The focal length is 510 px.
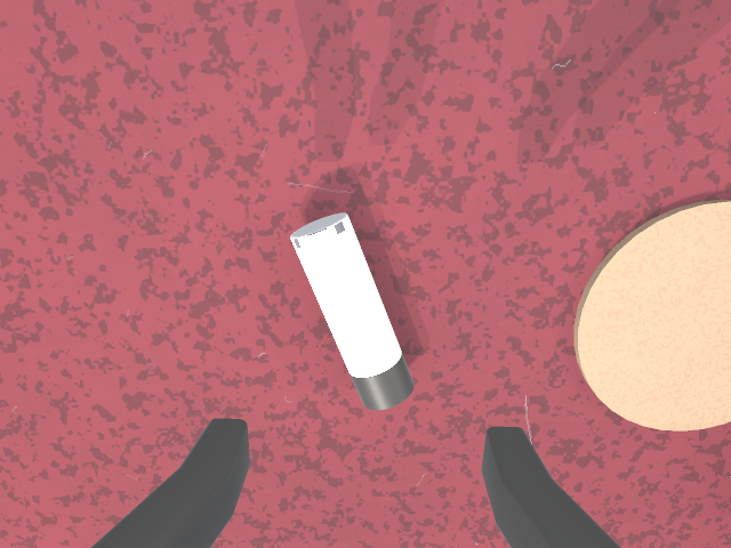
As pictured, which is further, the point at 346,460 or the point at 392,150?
the point at 346,460

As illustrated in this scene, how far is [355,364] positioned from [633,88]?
5.17 inches

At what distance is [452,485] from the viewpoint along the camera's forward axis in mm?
219

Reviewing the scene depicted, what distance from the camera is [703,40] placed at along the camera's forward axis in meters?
0.162

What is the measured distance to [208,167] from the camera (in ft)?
0.575

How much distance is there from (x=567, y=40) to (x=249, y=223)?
122 mm

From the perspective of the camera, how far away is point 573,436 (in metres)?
0.211

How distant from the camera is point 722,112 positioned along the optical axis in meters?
0.169

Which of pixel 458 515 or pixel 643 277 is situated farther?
pixel 458 515

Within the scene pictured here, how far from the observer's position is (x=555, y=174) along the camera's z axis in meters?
0.176

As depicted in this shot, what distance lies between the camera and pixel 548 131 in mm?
171

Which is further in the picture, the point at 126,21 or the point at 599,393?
the point at 599,393

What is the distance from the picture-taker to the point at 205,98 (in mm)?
168

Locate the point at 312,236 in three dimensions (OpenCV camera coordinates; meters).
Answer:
(-0.017, -0.012, 0.162)

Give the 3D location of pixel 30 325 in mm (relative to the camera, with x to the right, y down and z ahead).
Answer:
(-129, 20, 195)

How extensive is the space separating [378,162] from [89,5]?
10.3cm

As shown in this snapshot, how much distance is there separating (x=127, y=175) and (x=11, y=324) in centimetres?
7.8
